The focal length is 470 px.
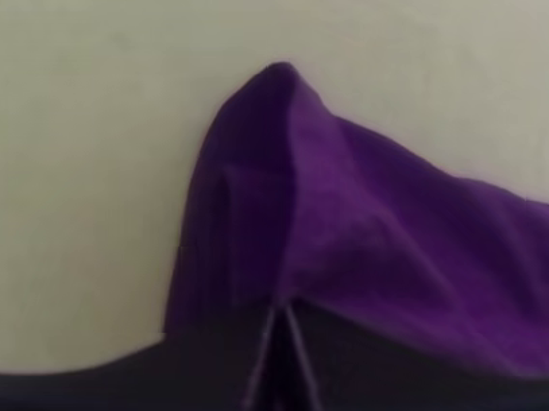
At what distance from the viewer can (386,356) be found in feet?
0.208

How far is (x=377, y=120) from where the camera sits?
0.202 metres

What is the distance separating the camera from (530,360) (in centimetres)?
19.5

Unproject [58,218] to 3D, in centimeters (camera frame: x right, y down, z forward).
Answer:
(-7.8, 0.5, 15.5)

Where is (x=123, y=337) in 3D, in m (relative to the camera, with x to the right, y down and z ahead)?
(-0.055, 0.048, 0.158)

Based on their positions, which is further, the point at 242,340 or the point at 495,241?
the point at 495,241

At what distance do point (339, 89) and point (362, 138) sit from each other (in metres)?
0.028

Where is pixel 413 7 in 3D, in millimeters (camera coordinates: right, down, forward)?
(72, -102, 218)

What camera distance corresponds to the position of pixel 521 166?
22.9 cm

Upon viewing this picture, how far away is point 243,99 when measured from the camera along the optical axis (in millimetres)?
178

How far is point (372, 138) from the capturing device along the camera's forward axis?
185 mm

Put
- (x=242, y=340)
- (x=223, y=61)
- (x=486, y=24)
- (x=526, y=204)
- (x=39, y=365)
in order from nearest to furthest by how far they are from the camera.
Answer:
(x=242, y=340), (x=39, y=365), (x=223, y=61), (x=526, y=204), (x=486, y=24)

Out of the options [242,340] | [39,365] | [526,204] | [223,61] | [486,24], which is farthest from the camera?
[486,24]

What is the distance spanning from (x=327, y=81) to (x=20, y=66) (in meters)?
0.128

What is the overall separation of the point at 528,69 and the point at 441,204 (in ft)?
0.409

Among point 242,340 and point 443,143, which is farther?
point 443,143

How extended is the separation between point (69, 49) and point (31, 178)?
0.174ft

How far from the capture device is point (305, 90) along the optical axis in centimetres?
18.2

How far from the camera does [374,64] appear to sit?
205mm

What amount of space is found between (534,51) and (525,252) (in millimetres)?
136

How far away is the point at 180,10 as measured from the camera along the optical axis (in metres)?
0.179

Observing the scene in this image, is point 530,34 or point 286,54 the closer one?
point 286,54
